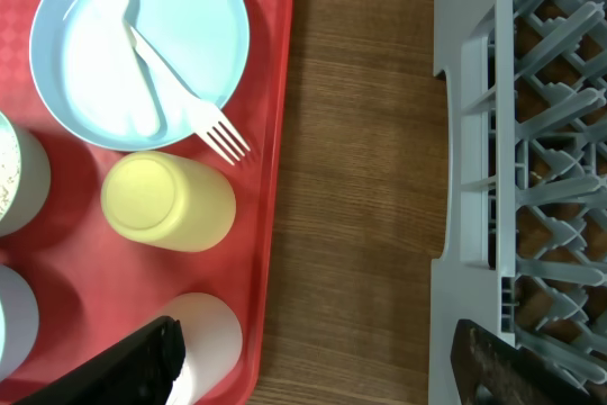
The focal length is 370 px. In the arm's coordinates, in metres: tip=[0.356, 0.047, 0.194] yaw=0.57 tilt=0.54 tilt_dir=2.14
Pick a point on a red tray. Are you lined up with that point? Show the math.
Red tray: pixel (274, 134)
Going straight down, the gripper lands at: (315, 271)
Offset right in the picture ≈ -0.035 m
Offset up in the picture ≈ 0.113 m
Picture right, in the arm's axes = (cos(yaw), sin(yaw)) = (cos(0.57), sin(0.57)) = (0.842, 0.540)
Picture up, in the arm's axes = (-sin(yaw), cos(yaw)) = (-0.540, 0.842)
Move = offset right * picture right + offset up * picture up = -0.035 * (0.842, 0.540) + 0.113 * (-0.540, 0.842) = (-0.090, 0.076) m
Target = tip + move = (0.356, 0.047) + (-0.090, 0.076) = (0.266, 0.123) m
Length of the move = sqrt((-0.090)^2 + 0.076^2) = 0.118 m
Lined up (within 0.02 m)? 0.118 >= 0.02, so no
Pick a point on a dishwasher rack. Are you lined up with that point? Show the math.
Dishwasher rack: pixel (564, 169)
Going straight down, the gripper lands at: (315, 271)
Offset right in the picture ≈ 0.184 m
Offset up in the picture ≈ 0.078 m
Picture right, in the arm's axes = (cos(yaw), sin(yaw)) = (cos(0.57), sin(0.57)) = (0.842, 0.540)
Picture up, in the arm's axes = (-sin(yaw), cos(yaw)) = (-0.540, 0.842)
Move = offset right * picture right + offset up * picture up = 0.184 * (0.842, 0.540) + 0.078 * (-0.540, 0.842) = (0.113, 0.165) m
Target = tip + move = (0.356, 0.047) + (0.113, 0.165) = (0.469, 0.212) m
Length of the move = sqrt(0.113^2 + 0.165^2) = 0.200 m
Lined up (within 0.02 m)? 0.200 >= 0.02, so no
